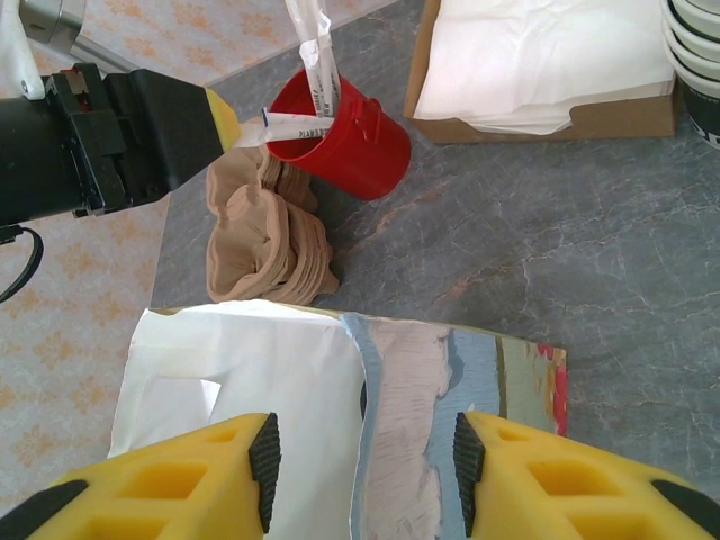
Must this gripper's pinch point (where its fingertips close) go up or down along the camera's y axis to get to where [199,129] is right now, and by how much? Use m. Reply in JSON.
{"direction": "up", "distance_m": 0.109}

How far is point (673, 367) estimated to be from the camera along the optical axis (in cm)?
29.1

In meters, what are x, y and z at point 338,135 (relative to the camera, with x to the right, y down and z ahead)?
(-0.023, -0.112, 0.376)

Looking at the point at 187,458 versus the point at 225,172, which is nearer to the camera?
the point at 187,458

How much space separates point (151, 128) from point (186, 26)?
0.535m

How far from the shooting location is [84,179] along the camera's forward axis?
20.5cm

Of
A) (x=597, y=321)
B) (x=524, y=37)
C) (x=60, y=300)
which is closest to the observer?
(x=597, y=321)

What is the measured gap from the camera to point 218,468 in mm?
67

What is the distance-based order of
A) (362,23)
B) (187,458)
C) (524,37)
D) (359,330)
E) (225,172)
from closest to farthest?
(187,458) < (359,330) < (524,37) < (225,172) < (362,23)

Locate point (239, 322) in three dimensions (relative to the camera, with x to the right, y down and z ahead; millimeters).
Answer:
(-48, 21, 169)

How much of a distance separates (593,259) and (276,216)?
265 mm

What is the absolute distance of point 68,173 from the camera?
0.204 meters

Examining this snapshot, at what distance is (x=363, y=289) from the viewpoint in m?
0.460

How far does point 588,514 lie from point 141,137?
23.6 cm

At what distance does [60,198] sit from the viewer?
0.206 meters

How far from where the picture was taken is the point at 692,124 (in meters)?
0.312

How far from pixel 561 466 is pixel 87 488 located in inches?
2.83

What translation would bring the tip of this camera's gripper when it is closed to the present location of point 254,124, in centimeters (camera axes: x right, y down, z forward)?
(-7.3, -12.8, 19.5)

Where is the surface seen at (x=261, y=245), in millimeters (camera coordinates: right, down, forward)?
(-109, -22, 465)

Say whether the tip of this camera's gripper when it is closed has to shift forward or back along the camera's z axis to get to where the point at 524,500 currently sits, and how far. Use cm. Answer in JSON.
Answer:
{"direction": "back", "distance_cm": 3.5}

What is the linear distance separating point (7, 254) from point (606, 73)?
30.59 inches

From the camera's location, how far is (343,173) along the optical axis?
0.419 metres

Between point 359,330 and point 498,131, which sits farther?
point 498,131

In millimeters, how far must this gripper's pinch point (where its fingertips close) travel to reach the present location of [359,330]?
41

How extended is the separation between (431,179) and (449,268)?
3.72 inches

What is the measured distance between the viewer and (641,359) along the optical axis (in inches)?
11.90

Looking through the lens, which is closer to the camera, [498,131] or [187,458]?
[187,458]
